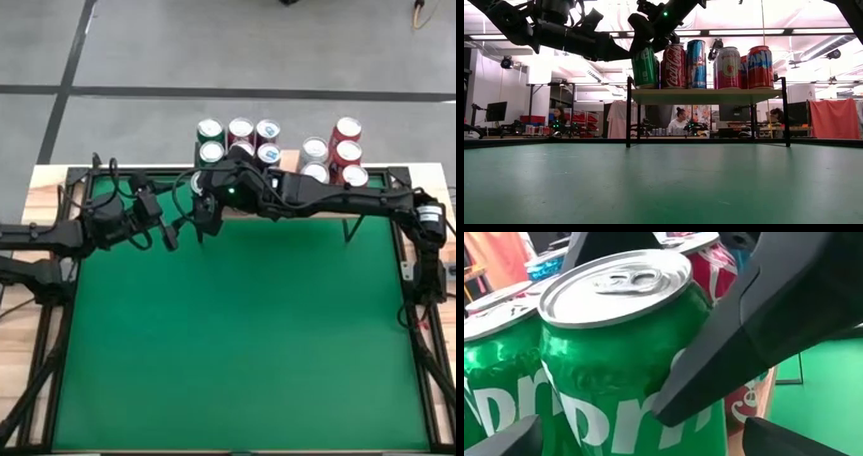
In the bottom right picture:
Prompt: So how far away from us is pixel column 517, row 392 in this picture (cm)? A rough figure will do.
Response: 15 centimetres

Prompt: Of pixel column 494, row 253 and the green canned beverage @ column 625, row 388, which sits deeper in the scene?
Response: pixel column 494, row 253

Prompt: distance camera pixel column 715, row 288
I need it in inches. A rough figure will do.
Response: 7 inches

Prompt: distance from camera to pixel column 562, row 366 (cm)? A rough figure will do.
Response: 12 centimetres

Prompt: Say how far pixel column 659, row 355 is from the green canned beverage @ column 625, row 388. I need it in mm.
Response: 16 millimetres

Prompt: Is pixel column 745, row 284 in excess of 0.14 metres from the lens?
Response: no

